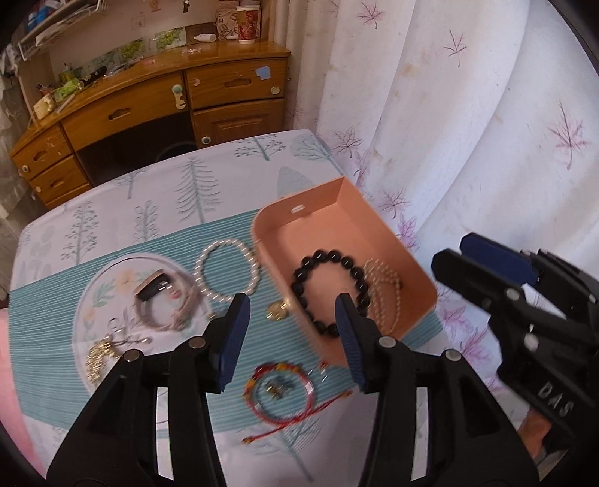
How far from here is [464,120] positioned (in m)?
0.227

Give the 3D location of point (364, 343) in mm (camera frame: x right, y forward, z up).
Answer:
(27, 77, -40)

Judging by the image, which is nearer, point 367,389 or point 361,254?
point 367,389

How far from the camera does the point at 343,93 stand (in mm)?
450

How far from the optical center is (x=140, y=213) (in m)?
0.271

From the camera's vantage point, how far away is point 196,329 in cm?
20.3

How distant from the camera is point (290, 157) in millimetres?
353

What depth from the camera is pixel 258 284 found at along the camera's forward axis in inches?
9.27

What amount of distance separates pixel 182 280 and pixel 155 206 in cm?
12.6

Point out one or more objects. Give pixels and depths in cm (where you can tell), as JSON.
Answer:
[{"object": "open pink box", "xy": [374, 232], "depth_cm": 25.9}, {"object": "pearl bracelet", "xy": [228, 270]}, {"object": "black bead bracelet", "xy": [326, 262]}, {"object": "wooden desk", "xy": [150, 105], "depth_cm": 55.8}, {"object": "pearl strand", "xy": [386, 285]}, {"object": "gold pendant", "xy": [277, 310], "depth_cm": 21.9}]

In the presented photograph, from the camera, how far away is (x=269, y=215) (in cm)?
24.1

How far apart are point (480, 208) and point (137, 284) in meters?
0.437

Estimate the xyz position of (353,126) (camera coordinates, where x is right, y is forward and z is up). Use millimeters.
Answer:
(144, 498, 263)

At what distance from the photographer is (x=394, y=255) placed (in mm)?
243

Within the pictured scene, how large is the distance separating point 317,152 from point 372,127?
0.632 feet

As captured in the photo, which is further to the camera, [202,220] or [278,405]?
[202,220]

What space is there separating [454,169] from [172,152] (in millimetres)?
878

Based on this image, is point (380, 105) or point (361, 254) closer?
point (361, 254)
